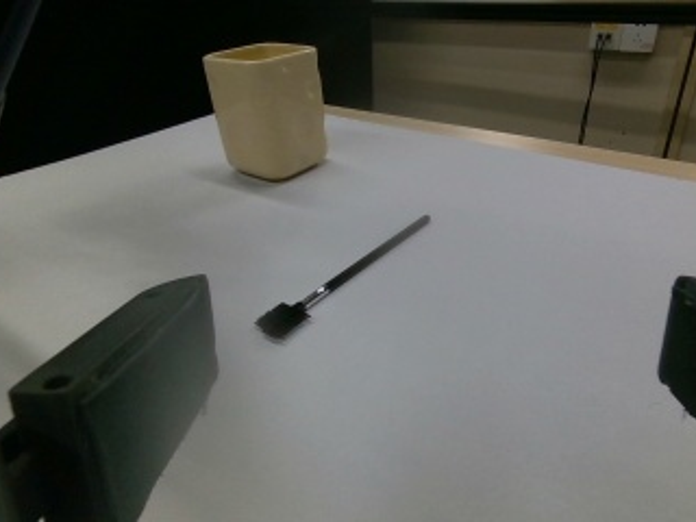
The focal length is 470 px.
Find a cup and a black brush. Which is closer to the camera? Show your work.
Cup: pixel (262, 75), depth: about 39.3 cm
Black brush: pixel (286, 316), depth: about 27.5 cm
Depths: 27.5 < 39.3
Closer to the camera: black brush
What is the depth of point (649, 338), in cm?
24.6
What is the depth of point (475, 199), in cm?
39.7
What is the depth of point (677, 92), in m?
1.280
